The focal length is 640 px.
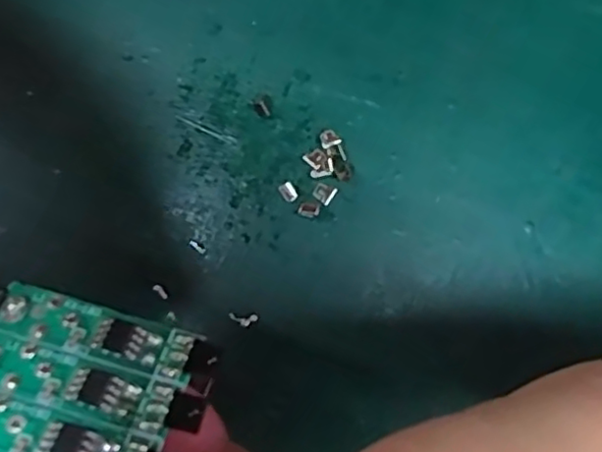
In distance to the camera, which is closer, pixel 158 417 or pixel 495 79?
pixel 158 417

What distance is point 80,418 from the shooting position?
0.095 meters

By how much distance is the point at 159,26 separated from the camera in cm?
18.7

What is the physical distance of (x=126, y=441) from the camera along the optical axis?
0.309 ft

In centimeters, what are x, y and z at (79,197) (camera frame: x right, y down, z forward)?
(-6.2, -0.8, 18.2)

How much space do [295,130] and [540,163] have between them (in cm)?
6.9

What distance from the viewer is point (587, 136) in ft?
0.577

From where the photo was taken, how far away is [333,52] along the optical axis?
0.597 feet

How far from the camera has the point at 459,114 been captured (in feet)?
0.587

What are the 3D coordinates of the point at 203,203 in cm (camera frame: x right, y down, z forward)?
(-2.7, -0.6, 18.0)

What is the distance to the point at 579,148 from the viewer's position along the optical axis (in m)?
0.175

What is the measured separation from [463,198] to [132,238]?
0.092 m

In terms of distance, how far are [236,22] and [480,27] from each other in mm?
71

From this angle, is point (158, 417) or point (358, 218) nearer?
point (158, 417)

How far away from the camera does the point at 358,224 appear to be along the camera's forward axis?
0.581 ft

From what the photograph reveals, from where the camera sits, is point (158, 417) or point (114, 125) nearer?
point (158, 417)

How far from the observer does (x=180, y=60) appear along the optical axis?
18.5cm

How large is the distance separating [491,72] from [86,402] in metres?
0.138

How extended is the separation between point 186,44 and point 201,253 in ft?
0.199

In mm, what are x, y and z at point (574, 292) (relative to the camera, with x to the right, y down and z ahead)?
(74, 18, 172)

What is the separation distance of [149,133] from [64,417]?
4.09 inches
